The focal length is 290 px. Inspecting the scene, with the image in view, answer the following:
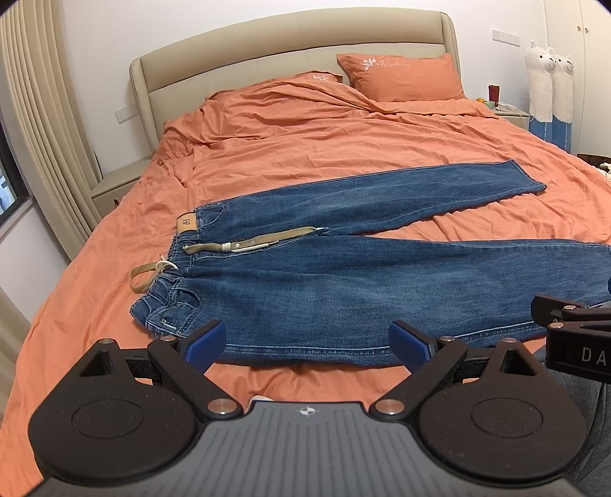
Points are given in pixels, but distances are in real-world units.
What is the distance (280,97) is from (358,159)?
62.9 centimetres

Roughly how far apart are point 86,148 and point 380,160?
1796 mm

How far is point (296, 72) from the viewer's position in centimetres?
130.0

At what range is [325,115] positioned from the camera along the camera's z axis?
110.5 cm

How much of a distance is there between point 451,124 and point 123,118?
1.828 meters

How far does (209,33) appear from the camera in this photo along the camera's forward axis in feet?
3.708

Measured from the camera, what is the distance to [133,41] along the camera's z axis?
1.097 meters

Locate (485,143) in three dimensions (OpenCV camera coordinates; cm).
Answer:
(62.3, -38.0, 77.8)

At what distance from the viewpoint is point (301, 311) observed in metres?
0.403

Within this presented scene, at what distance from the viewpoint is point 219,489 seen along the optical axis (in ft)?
0.116

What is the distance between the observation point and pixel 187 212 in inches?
27.10

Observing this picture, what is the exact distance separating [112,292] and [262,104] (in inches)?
39.98

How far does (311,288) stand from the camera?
43.6cm

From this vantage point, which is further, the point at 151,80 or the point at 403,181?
the point at 151,80

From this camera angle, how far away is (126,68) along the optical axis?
1.195m

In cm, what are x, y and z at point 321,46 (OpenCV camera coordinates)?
(9.5, -115.3, 126.8)

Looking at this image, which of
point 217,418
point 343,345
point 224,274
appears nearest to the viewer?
point 217,418

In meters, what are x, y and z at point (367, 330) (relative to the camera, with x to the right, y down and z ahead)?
(0.086, 0.103, 0.368)

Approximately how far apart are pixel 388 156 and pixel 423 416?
0.838 m

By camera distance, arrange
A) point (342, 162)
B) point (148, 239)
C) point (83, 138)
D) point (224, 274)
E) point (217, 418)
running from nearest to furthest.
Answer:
1. point (217, 418)
2. point (224, 274)
3. point (148, 239)
4. point (342, 162)
5. point (83, 138)

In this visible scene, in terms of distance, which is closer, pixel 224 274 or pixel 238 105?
pixel 224 274

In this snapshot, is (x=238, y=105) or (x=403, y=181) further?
(x=238, y=105)

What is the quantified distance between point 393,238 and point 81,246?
1.502m
